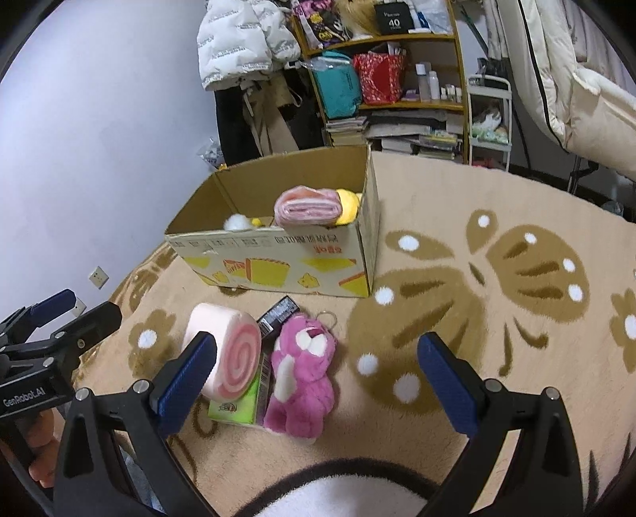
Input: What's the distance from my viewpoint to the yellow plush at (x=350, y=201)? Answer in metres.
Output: 0.273 m
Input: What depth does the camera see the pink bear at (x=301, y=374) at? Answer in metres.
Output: 0.183 m
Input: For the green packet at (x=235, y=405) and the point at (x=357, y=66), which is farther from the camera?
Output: the point at (x=357, y=66)
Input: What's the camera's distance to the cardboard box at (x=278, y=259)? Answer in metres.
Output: 0.243 m
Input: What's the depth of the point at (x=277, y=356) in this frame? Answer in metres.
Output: 0.219 m
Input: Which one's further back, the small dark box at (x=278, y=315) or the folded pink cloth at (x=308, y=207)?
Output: the small dark box
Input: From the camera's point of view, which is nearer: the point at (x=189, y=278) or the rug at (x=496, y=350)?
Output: the rug at (x=496, y=350)
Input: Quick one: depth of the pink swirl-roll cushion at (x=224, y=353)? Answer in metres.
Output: 0.166 m
